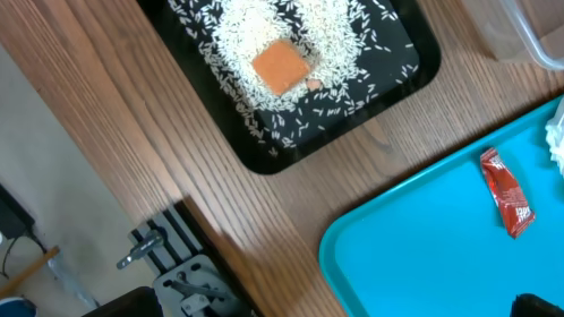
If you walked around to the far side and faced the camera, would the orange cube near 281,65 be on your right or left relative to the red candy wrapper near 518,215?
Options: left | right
right

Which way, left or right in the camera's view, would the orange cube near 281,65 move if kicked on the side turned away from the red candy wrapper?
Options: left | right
right

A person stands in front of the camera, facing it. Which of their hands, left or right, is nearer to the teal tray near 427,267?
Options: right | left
left

